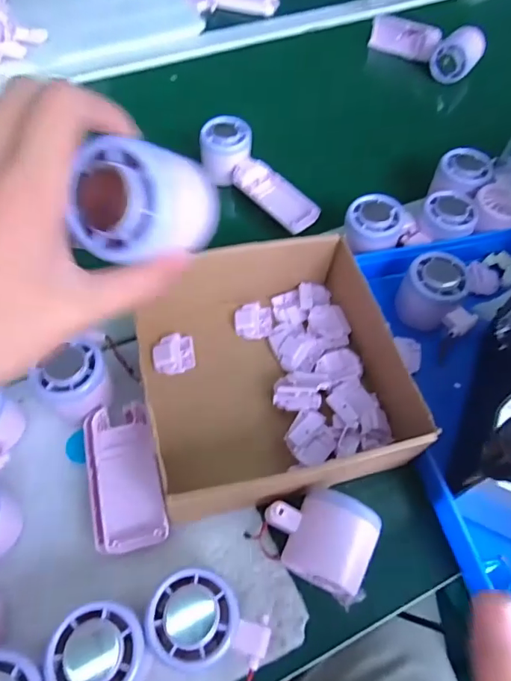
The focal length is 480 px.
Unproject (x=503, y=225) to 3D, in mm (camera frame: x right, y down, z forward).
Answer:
(246, -114, 477)

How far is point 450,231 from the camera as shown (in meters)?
0.483

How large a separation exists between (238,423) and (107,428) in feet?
0.352

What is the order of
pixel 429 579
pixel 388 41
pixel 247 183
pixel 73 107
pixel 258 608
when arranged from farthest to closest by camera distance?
pixel 388 41
pixel 247 183
pixel 429 579
pixel 258 608
pixel 73 107

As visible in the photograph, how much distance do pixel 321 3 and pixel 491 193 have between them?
0.550 m

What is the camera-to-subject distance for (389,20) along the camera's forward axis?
28.67 inches

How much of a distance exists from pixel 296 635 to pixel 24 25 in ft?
2.829

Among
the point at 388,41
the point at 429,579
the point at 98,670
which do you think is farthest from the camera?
the point at 388,41

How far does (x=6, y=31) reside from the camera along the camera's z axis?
0.701 meters

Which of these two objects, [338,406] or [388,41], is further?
[388,41]

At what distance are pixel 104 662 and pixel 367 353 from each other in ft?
0.971

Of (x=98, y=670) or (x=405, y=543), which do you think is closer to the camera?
(x=98, y=670)

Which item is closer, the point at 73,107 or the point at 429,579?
the point at 73,107

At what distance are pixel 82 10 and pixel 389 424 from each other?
2.725 ft

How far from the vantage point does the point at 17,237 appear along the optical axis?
183 millimetres

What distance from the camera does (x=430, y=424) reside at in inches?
13.63

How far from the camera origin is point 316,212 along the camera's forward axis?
0.527 meters

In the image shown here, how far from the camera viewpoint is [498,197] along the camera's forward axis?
490 mm

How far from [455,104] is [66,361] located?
722mm

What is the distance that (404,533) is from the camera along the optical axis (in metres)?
0.408

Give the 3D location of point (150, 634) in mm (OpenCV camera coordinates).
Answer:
(-61, 171, 281)

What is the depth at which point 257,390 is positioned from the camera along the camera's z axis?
423 millimetres

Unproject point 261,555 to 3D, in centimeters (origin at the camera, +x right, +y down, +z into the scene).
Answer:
(0.4, 15.7, 35.2)
